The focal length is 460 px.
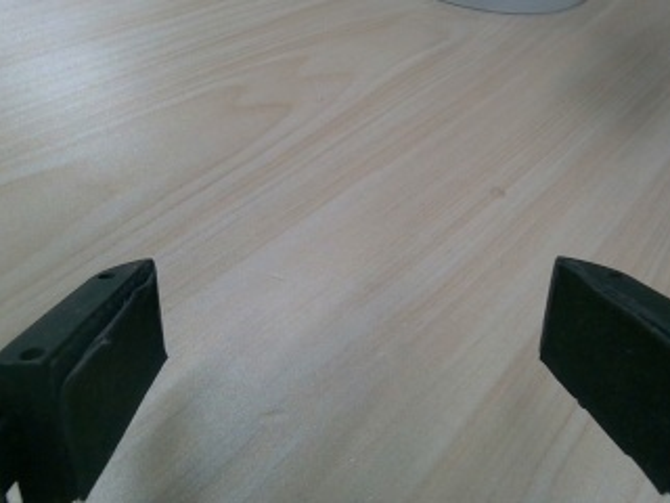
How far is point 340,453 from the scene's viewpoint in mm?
122

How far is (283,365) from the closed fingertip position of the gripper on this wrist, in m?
0.04

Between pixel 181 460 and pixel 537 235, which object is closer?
pixel 181 460

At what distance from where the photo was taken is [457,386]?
0.14 metres

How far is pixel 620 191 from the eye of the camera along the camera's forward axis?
8.13 inches

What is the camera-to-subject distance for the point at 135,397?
0.08 m

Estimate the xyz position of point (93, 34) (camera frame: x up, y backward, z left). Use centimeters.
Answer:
(9.7, -19.7, 10.9)

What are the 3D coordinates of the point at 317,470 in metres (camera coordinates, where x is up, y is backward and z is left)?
(-0.057, -0.118, 0.005)

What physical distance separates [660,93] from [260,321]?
0.857 ft

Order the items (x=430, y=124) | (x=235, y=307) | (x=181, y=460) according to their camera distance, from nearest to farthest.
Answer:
(x=181, y=460) → (x=235, y=307) → (x=430, y=124)

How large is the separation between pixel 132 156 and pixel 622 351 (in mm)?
158

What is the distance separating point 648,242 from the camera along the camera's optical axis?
0.19 meters

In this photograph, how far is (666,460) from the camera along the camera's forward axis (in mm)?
68

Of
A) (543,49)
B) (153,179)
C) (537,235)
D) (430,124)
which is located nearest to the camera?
(153,179)

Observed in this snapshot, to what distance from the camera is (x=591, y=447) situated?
0.451 feet

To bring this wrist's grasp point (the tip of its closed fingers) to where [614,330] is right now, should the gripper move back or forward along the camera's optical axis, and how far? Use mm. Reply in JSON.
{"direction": "back", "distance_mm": 36}

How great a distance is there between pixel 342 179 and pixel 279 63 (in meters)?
0.07

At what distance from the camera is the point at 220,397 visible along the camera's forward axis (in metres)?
0.12

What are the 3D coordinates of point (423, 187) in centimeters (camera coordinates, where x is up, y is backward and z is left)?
(2.5, -18.4, -3.5)

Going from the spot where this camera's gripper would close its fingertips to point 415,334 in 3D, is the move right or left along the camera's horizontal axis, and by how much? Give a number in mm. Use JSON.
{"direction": "right", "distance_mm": 23}

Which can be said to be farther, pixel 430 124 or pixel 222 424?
pixel 430 124

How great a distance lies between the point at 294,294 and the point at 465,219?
76mm

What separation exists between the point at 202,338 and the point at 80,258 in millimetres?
47

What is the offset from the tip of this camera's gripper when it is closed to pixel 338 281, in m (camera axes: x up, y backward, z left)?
(-0.003, -0.038, 0.002)

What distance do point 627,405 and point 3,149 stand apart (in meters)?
0.19

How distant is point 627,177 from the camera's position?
21.3 cm
